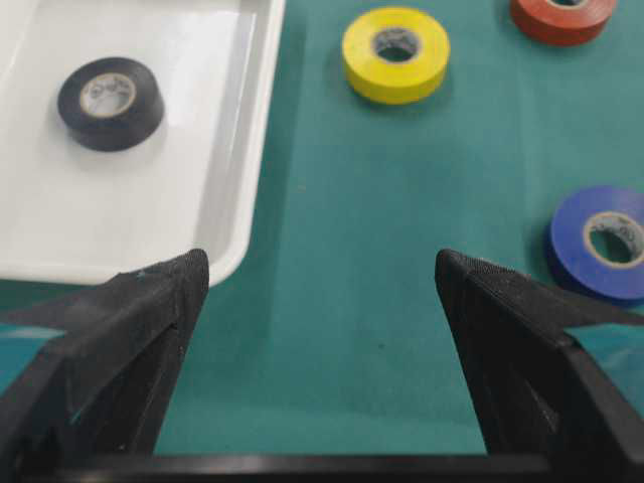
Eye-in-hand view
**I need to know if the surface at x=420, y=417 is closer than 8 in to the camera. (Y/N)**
N

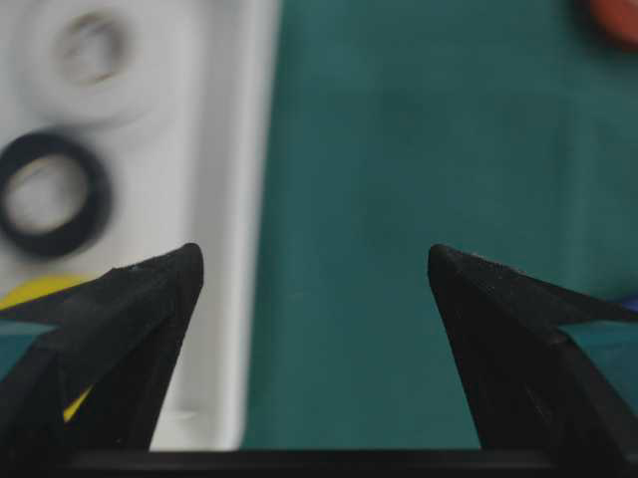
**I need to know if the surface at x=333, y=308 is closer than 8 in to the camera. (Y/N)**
N

